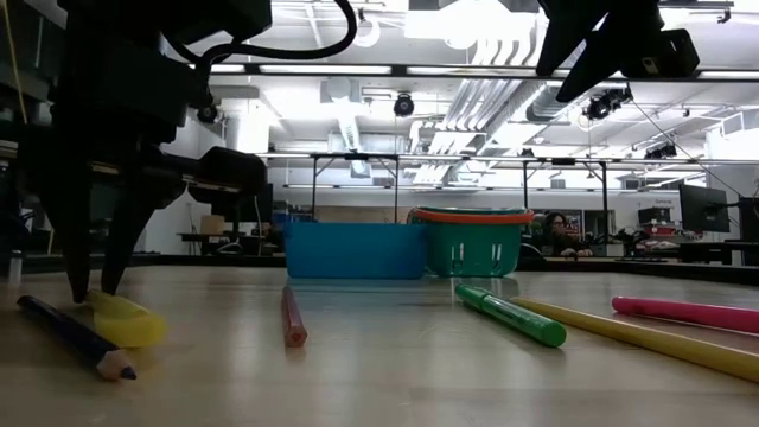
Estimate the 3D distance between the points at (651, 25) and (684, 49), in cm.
3.0
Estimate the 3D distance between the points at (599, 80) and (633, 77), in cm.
8.6
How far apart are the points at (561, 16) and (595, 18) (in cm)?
2.5
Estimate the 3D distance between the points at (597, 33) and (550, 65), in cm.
7.3
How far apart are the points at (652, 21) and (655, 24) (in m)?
0.003
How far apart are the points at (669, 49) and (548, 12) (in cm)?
10.3
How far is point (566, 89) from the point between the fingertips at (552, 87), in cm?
1.5
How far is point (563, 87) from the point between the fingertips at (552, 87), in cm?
1.7
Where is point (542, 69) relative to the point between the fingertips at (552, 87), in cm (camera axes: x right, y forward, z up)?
-1.1, -1.0, 1.0
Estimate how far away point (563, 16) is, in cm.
27.5
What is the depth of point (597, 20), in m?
0.259
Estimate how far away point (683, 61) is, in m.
0.297
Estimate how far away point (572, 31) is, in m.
0.265
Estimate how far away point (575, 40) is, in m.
0.265
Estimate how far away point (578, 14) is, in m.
0.263
